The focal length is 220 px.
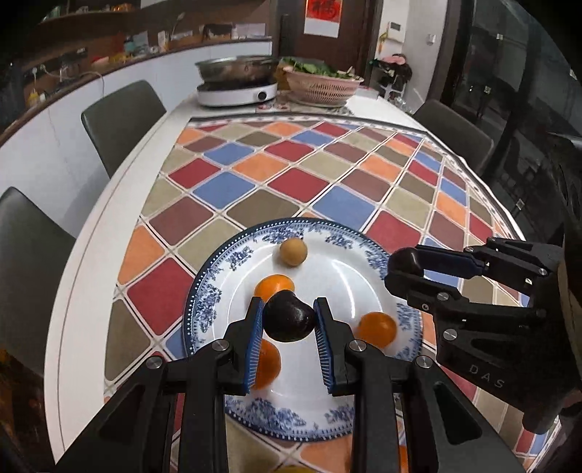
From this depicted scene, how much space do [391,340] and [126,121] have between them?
2.770 ft

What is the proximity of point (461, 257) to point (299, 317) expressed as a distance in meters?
0.11

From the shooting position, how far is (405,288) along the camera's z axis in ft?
0.41

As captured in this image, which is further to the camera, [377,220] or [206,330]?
[377,220]

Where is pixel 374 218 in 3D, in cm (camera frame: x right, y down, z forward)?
(11.4, -3.8, 28.1)

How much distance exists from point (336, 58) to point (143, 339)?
2.47m

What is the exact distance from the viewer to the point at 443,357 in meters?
0.07

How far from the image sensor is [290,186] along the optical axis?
12.17 inches

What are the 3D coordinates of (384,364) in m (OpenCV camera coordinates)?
(0.032, 0.039, 0.063)

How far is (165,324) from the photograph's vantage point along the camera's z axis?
0.18 m

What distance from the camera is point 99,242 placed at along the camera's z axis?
0.748ft

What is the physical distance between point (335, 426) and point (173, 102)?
190.9 centimetres

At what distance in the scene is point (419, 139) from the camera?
511mm

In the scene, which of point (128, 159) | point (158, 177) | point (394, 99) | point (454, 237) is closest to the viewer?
point (454, 237)

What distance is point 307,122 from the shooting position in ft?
1.55

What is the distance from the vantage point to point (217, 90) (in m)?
0.48

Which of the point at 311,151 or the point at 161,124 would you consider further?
the point at 161,124

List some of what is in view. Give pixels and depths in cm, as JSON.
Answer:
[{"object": "dark plum", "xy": [288, 315], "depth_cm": 10.6}, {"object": "desk", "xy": [109, 218], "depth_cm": 25.7}, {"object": "plate", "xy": [203, 301], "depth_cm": 18.5}]
